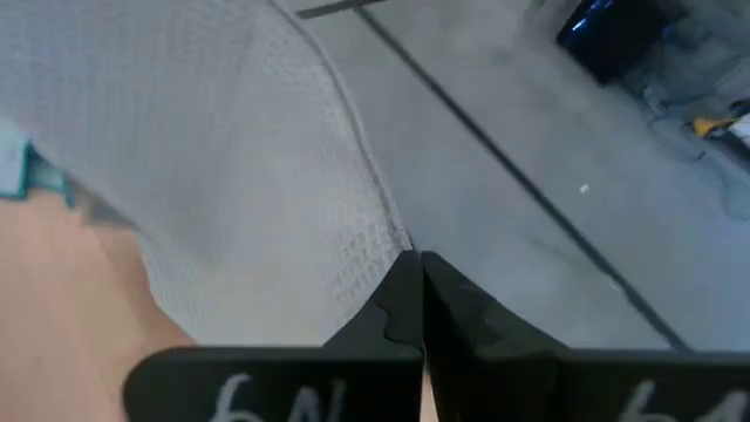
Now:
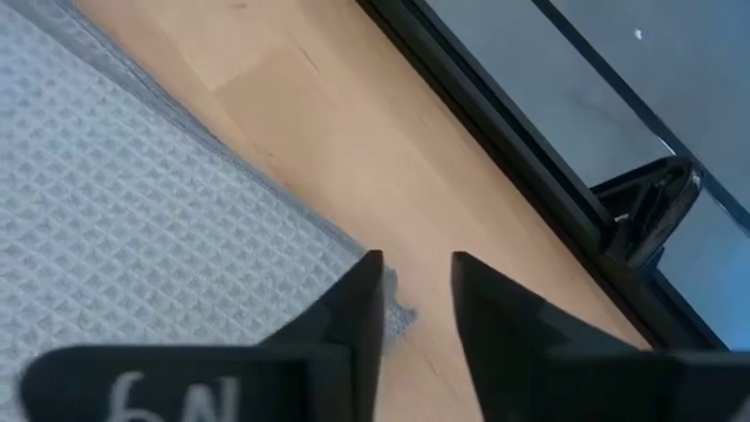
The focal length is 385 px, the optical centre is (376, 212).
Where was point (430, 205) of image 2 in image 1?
hidden
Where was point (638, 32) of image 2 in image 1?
[583, 187]
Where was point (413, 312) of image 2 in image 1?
hidden
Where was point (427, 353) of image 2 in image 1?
hidden
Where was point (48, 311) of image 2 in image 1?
hidden
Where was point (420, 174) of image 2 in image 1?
hidden
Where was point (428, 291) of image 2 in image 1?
hidden
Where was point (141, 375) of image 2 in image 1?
on the gripper
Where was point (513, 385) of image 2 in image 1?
on the gripper
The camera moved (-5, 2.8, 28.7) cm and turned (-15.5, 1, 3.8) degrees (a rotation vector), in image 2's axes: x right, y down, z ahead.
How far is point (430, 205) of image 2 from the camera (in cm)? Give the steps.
Same point in image 1: hidden, so can't triangulate
Depth by eye ≈ 20.3 cm
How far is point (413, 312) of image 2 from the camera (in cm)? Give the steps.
Same point in image 1: hidden, so can't triangulate
Depth by eye ≈ 18.6 cm
